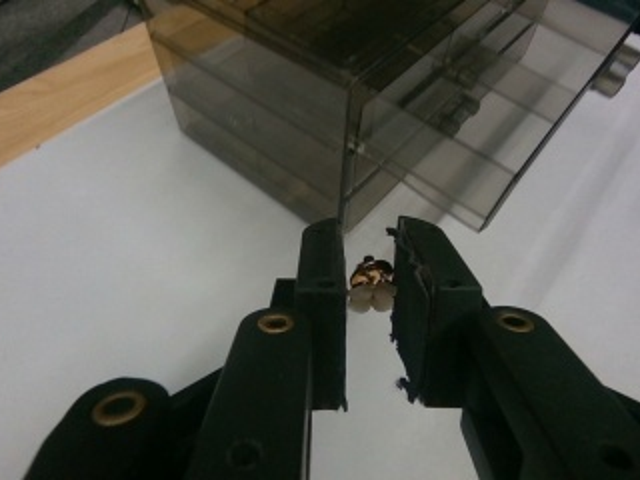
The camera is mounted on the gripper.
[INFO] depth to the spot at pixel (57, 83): 33.9 centimeters
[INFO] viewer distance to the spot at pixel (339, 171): 19.6 centimeters
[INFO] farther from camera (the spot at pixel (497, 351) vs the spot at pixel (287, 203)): The spot at pixel (287, 203)
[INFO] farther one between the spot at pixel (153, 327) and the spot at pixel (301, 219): The spot at pixel (301, 219)
